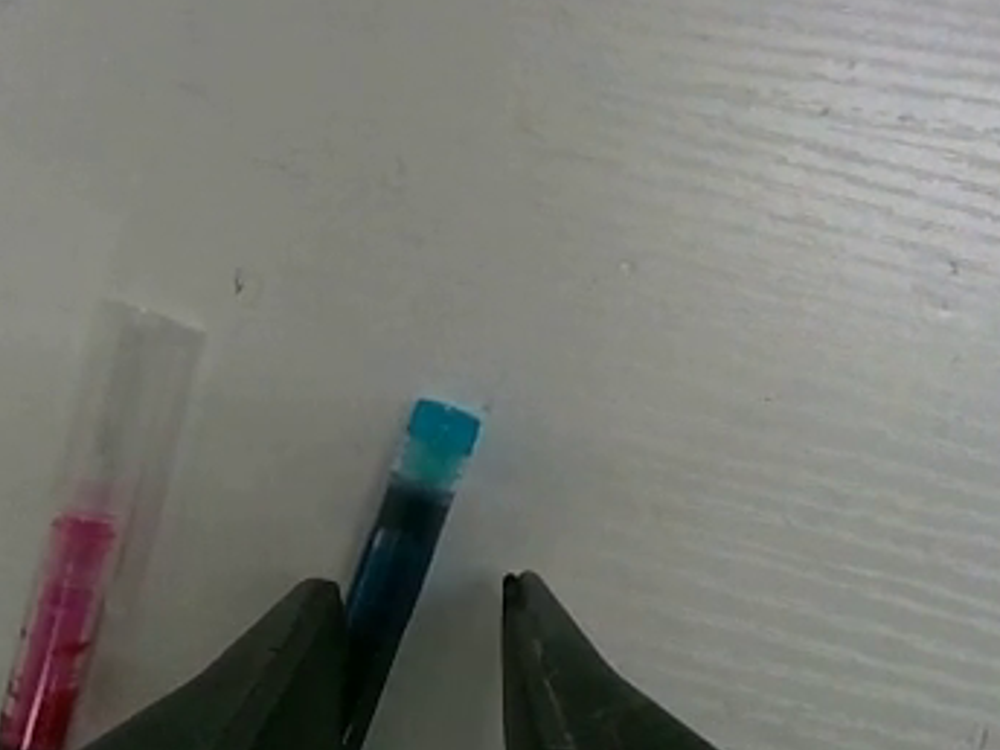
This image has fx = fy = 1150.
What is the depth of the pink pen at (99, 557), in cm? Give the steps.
Real size ≈ 1.4 cm
Edges: (49, 546), (142, 568)
Size in the image = sqrt((142 - 49)^2 + (568 - 546)^2) = 96 px
Depth = focal length * real size / size in the image = 1150 * 1.4 / 96 = 16.8 cm
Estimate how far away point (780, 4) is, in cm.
15.0
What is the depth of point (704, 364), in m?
0.154
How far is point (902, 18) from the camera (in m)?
0.148
